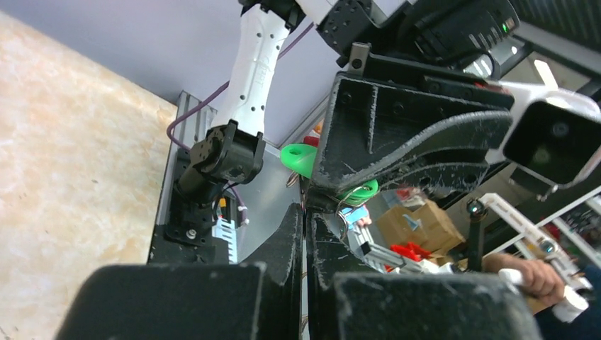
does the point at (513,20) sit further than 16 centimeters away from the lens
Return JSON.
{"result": true}
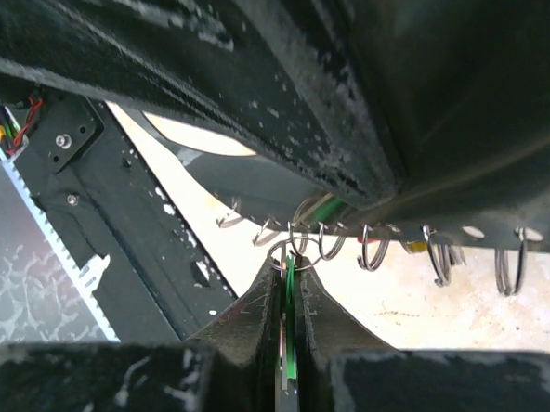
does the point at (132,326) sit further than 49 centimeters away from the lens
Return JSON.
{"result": false}
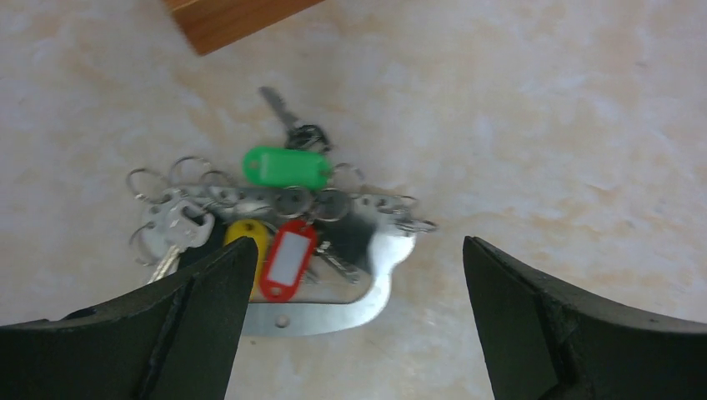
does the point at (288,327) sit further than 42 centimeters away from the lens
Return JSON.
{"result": false}
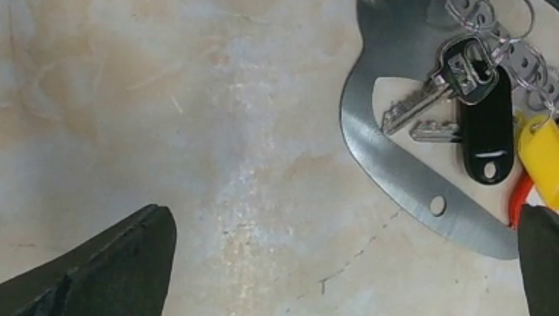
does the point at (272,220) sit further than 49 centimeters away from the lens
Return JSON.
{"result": false}
